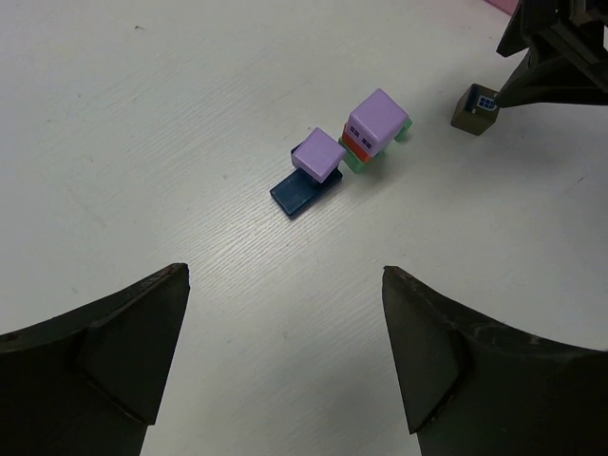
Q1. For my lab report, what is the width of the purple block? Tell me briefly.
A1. 3.8 centimeters wide.

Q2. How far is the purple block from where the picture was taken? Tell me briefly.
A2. I'd estimate 25.3 centimeters.

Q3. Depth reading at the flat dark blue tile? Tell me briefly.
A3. The depth is 32.4 centimeters.

